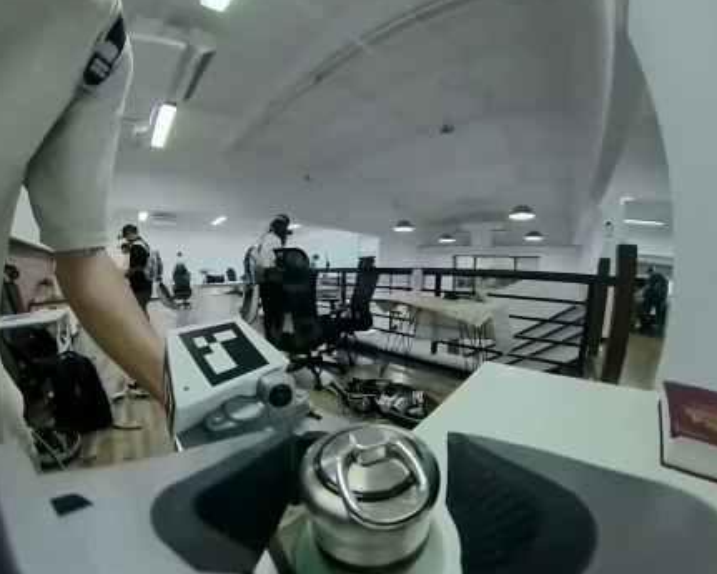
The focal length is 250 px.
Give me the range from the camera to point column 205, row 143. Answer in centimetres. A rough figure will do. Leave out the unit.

377

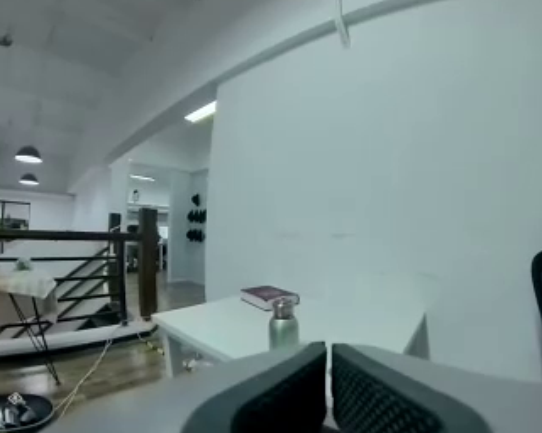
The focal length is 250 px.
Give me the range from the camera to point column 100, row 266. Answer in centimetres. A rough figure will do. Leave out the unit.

290

